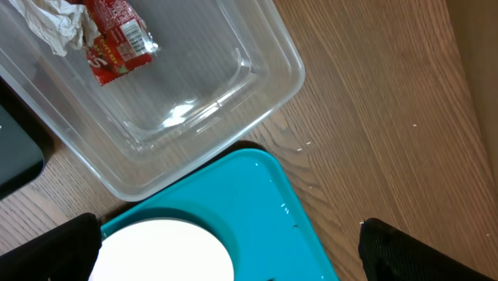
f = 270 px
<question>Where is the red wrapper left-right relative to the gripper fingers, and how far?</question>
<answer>10.4 centimetres left</answer>
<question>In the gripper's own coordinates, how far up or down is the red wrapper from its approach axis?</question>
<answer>2.8 centimetres up</answer>
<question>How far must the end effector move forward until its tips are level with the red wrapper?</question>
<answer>about 19.8 centimetres</answer>
